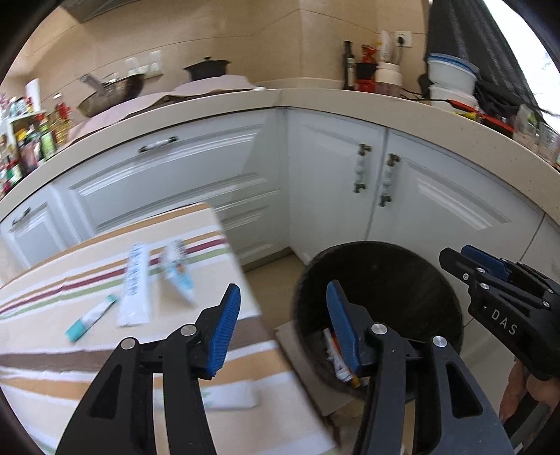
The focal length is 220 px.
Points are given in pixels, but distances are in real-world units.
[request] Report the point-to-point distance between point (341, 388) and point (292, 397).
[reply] 9.1 centimeters
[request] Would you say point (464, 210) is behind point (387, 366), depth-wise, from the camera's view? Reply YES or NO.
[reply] YES
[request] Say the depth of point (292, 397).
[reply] 12.8 centimeters
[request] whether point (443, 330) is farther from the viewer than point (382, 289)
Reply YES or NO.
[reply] NO
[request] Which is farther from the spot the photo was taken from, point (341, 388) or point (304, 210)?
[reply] point (304, 210)
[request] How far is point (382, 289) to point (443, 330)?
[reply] 15.7 centimeters
